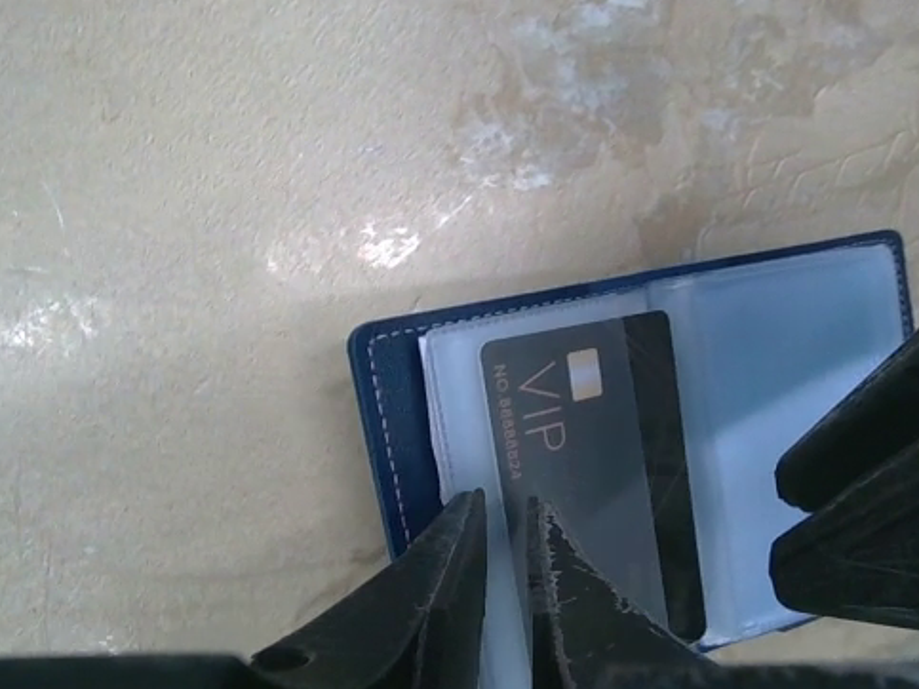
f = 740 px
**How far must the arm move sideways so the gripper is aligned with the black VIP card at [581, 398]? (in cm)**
right 1.6 cm

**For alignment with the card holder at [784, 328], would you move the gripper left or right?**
right

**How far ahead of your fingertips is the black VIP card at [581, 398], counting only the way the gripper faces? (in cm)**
2.9 cm

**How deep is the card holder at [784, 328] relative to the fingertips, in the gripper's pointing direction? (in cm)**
5.6 cm

